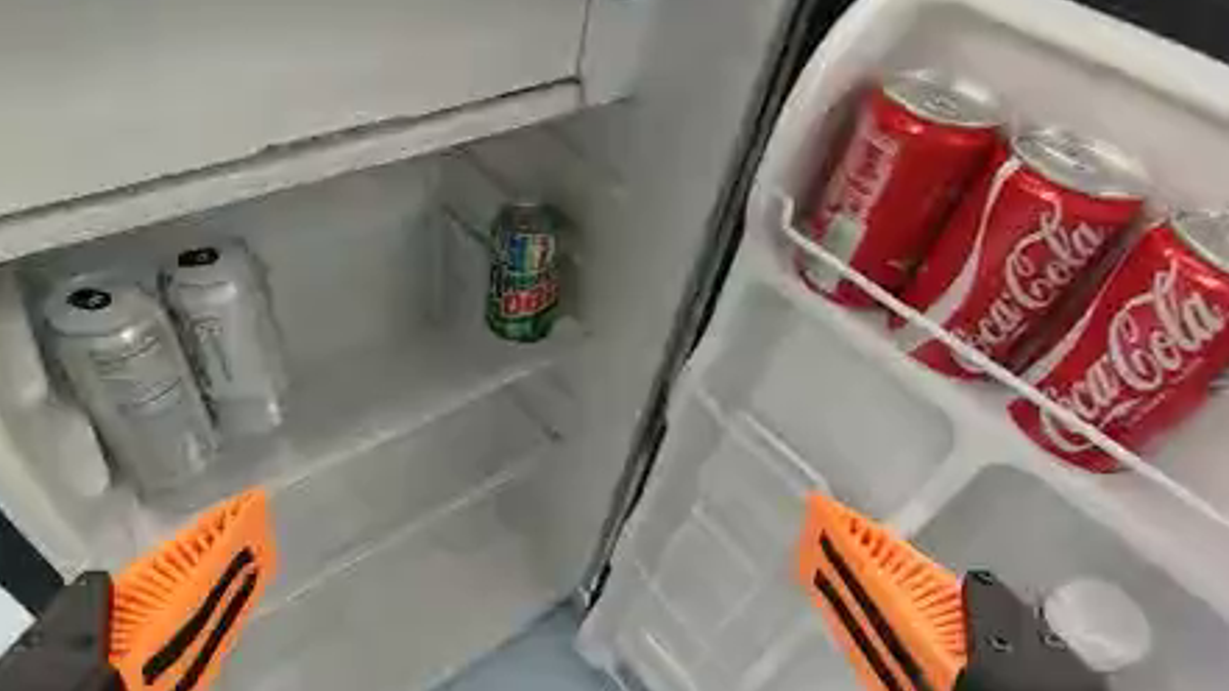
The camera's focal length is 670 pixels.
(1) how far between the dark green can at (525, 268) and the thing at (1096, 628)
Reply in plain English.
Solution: I get 41.5cm.
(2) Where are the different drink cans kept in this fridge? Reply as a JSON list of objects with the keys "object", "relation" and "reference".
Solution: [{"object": "silver cans", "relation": "on", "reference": "fridge shelf"}, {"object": "green can", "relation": "on", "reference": "fridge shelf"}, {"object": "red Coca-Cola cans", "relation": "in", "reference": "fridge door rack"}]
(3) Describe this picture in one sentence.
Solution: A gripper with orange fingers faces an open fridge that has silver cans and a green can on a shelf, and red Coca-Cola cans in the door.
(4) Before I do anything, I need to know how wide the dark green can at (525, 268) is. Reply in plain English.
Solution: Close to 6.1cm.
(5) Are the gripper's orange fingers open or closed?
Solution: Open, spread wide apart
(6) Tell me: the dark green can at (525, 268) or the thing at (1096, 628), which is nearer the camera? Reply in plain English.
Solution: The thing at (1096, 628) is closer to the camera.
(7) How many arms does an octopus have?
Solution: Eight
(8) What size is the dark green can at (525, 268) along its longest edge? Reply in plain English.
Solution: 11.9cm or so.
